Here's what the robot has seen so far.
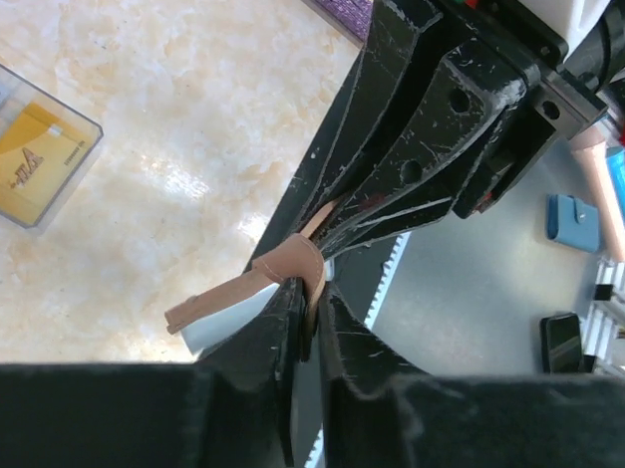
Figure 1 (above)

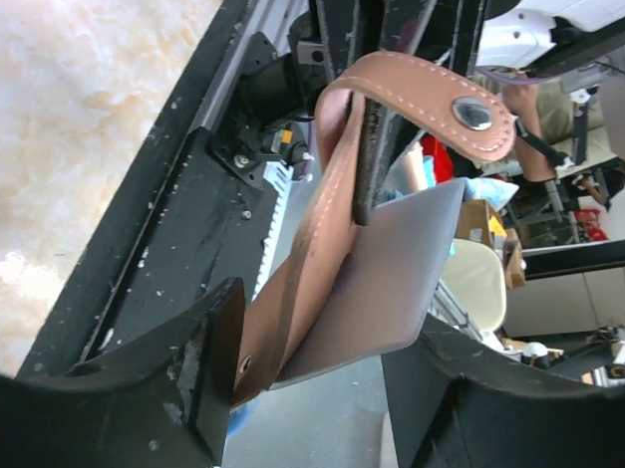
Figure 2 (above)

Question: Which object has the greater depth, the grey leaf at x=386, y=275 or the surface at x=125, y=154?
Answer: the surface at x=125, y=154

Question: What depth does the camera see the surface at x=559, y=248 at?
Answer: 4.24 m

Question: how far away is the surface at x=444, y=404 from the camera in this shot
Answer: 0.06 m

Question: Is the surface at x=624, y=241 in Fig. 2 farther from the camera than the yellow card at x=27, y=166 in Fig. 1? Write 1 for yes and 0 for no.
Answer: 1

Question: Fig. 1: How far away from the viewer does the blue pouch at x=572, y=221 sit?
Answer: 0.67 m

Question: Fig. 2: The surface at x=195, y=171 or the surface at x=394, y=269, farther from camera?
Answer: the surface at x=195, y=171

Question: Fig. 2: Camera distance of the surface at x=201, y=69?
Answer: 0.42 m

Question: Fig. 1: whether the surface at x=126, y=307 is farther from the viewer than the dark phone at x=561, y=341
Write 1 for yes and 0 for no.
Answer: 0

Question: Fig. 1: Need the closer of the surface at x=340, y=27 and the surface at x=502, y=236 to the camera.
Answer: the surface at x=340, y=27

